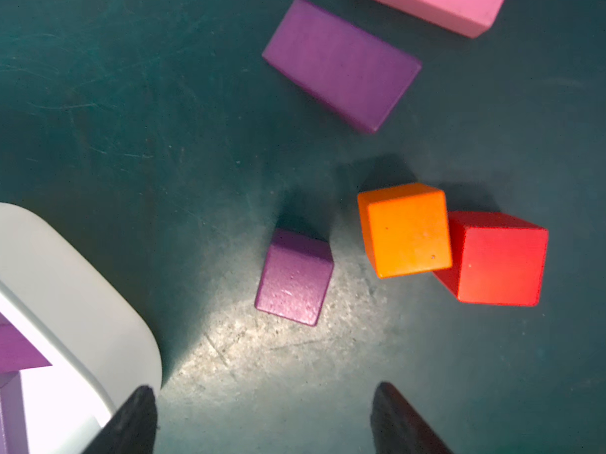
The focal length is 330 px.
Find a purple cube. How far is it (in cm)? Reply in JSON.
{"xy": [336, 60], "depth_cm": 13.7}
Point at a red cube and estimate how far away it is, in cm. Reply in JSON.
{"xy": [499, 246], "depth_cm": 12.8}
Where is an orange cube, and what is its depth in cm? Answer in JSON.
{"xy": [402, 213], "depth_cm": 13.2}
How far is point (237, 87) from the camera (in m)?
0.161
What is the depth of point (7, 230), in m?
0.152
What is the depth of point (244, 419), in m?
0.190
